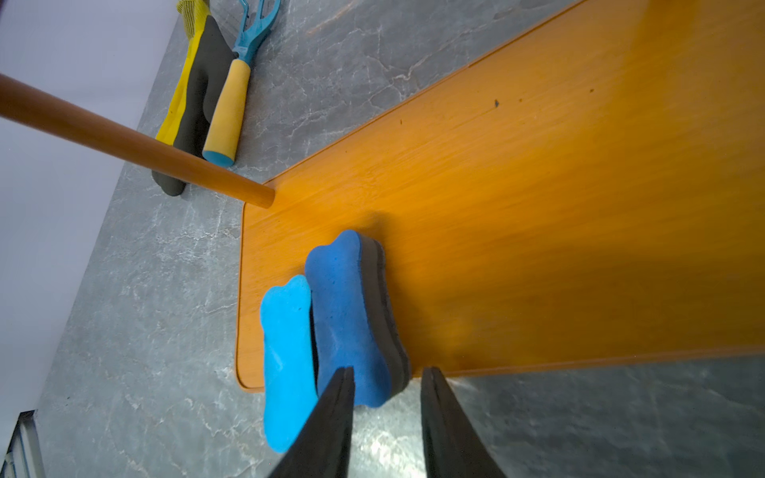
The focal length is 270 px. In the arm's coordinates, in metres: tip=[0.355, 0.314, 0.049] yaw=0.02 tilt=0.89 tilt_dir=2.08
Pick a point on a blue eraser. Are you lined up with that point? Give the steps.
Blue eraser: at (354, 324)
Going straight down, the gripper lands at: (403, 378)
Gap right in the picture ≈ -0.019 m
Gap up in the picture ≈ 0.018 m
Picture right, in the arm's axes = (cos(yaw), sin(yaw)) = (cos(0.02), sin(0.02)) = (1.000, 0.020)
Picture up, in the arm's axes = (-sin(yaw), cos(yaw)) = (-0.020, 1.000)
Move = gap right × picture right + gap up × picture up = -0.019 × (1.000, 0.020) + 0.018 × (-0.020, 1.000) = (-0.019, 0.018) m
New position = tip + move = (0.355, 0.314) + (-0.019, 0.018) = (0.336, 0.332) m
Distance to move = √((-0.019)² + 0.018²) = 0.026 m
Lined up (within 0.02 m)? 0.026 ≥ 0.02, so no
